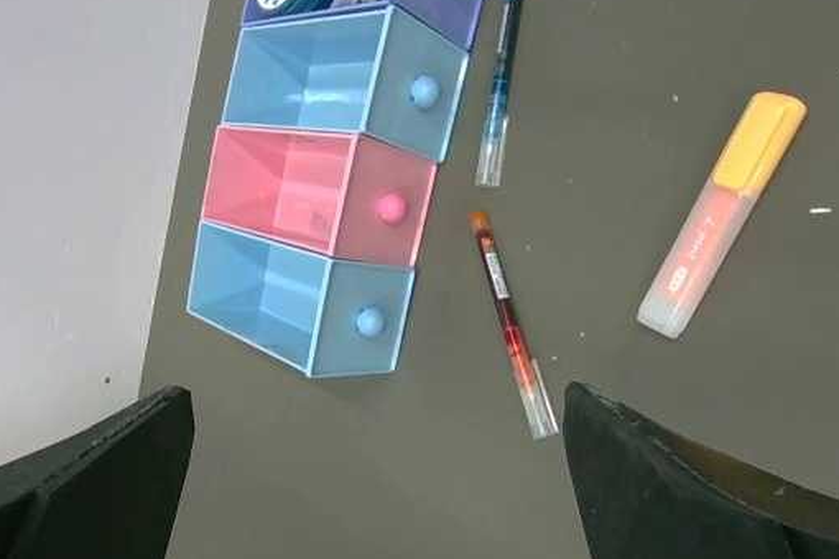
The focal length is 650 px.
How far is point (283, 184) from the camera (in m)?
0.543
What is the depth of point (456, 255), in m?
0.415
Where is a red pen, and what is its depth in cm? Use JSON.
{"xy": [523, 365], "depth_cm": 36.7}
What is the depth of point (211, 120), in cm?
64.3
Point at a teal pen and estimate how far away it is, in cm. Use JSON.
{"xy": [495, 132], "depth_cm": 39.2}
